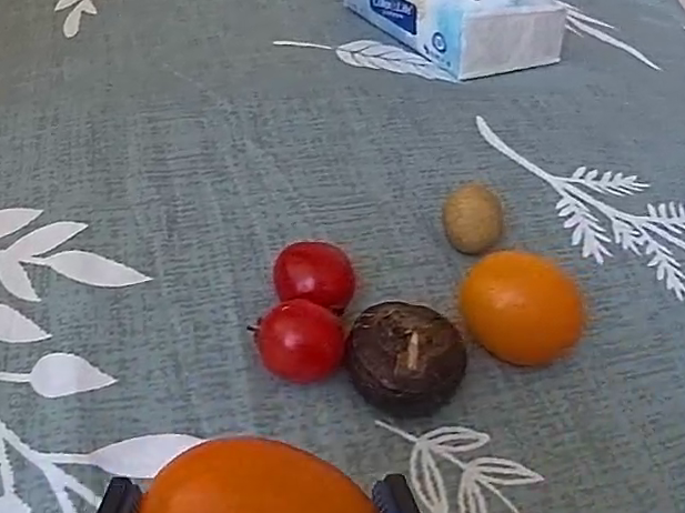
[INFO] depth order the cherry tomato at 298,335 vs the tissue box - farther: tissue box
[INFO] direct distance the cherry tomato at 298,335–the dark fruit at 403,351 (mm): 33
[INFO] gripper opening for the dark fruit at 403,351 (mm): 38
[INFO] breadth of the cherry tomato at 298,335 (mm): 28
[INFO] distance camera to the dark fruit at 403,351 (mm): 204
